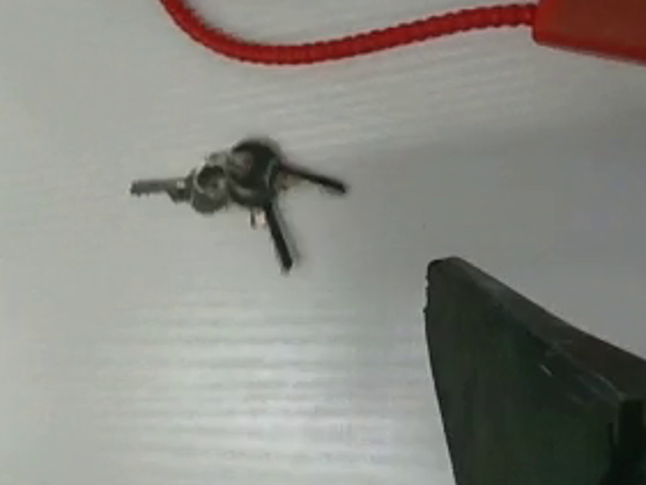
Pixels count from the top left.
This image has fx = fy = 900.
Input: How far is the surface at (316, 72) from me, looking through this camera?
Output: Approx. 0.232 metres
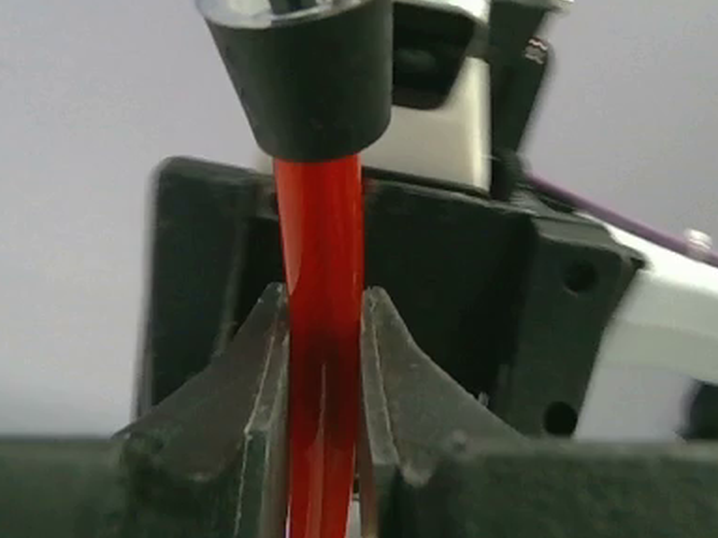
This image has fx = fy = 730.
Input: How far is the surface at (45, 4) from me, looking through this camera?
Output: Approx. 0.596 metres
